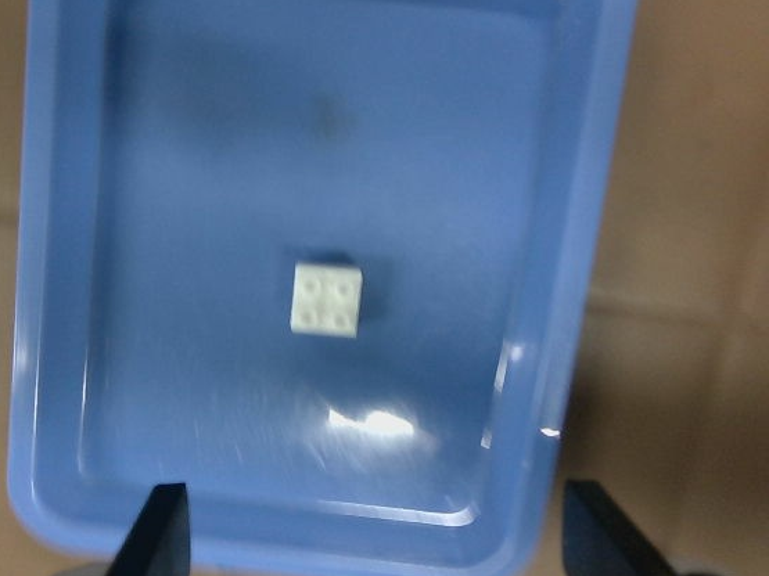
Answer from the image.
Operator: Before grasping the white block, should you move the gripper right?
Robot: No
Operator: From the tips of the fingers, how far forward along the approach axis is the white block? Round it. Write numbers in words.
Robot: Sixteen centimetres
